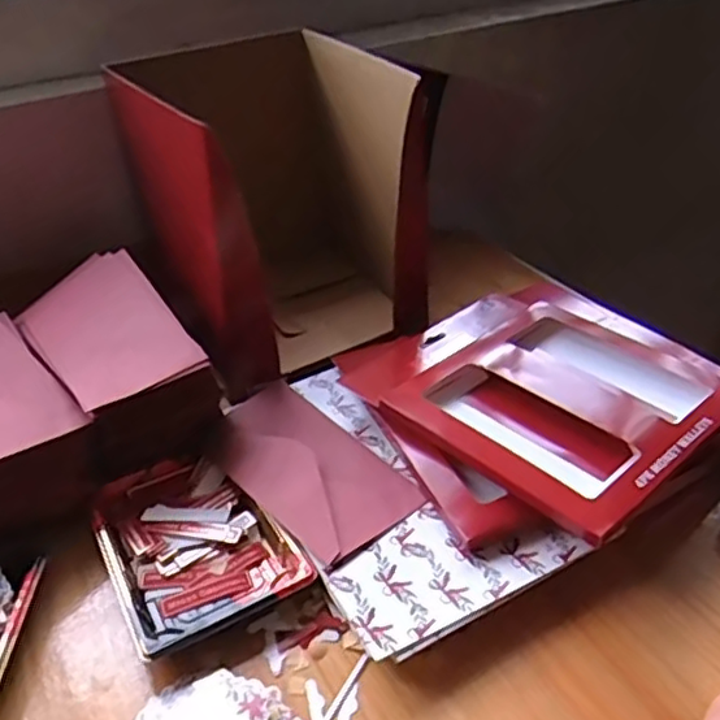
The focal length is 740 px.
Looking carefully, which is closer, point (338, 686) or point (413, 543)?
point (338, 686)

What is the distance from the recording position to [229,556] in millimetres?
497

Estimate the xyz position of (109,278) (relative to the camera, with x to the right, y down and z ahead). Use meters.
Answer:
(-0.211, -0.068, 0.622)

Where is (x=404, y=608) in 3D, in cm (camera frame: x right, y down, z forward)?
(2.6, 14.5, 43.1)

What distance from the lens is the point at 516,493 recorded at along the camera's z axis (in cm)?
46.3

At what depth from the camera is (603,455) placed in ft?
1.648

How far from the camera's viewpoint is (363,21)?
0.876m

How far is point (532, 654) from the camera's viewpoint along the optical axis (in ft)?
1.408

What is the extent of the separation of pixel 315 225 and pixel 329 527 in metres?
0.385

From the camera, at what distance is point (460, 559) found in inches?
18.06

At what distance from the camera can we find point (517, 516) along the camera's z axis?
467 millimetres

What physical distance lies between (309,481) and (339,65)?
39.4 centimetres

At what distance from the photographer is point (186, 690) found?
0.421m

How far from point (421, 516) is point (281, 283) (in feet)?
1.149

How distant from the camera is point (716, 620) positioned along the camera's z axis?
1.439 ft

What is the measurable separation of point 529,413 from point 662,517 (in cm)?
11.2

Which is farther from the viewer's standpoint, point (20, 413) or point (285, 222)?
point (285, 222)

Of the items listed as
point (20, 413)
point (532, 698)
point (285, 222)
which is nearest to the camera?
point (532, 698)

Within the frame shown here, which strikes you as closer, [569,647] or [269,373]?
[569,647]

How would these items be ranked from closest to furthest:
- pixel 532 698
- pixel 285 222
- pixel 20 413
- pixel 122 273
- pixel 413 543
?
1. pixel 532 698
2. pixel 413 543
3. pixel 20 413
4. pixel 122 273
5. pixel 285 222

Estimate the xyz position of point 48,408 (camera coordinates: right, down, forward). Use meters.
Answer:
(-0.221, 0.035, 0.525)

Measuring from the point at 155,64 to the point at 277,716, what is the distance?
1.823ft

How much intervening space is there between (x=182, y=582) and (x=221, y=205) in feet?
0.880
